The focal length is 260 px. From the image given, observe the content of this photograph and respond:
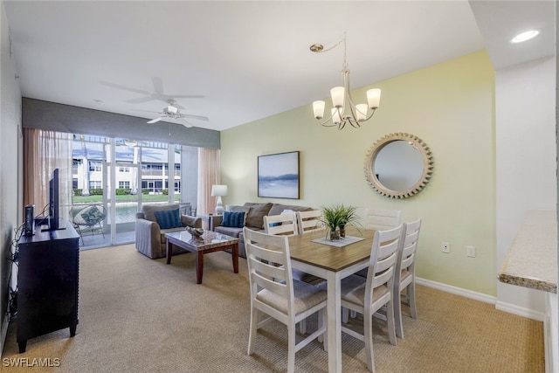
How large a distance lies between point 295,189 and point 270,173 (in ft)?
2.49

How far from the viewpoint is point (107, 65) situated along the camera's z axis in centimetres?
302

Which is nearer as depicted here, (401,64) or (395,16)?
(395,16)

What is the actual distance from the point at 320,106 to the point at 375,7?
0.88 metres

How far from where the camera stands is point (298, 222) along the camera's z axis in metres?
2.94

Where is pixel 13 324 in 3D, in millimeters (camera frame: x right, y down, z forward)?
(-2380, 1235, 2283)

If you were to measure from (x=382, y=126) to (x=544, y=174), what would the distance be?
5.56ft

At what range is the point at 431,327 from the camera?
224 cm

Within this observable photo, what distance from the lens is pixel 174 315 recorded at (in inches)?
96.7

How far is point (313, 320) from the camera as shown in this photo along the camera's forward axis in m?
2.38

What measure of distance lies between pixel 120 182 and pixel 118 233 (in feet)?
4.00

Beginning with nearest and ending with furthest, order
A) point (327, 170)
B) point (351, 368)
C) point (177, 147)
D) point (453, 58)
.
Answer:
1. point (351, 368)
2. point (453, 58)
3. point (327, 170)
4. point (177, 147)

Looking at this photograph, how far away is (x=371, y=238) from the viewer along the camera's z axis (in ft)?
7.94

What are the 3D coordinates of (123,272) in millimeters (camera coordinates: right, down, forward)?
(-2202, 1221, 3604)

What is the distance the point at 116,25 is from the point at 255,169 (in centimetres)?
358

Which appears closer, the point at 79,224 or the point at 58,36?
the point at 58,36

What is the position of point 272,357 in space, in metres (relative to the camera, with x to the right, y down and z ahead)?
(-0.05, 1.25, 1.87)

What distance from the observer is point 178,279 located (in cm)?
335

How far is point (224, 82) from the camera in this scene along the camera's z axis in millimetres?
3535

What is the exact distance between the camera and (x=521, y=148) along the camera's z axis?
2400mm

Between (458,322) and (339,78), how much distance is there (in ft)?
9.77

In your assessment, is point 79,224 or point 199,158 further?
point 199,158

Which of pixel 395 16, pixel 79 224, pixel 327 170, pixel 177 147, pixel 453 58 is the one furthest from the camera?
pixel 177 147
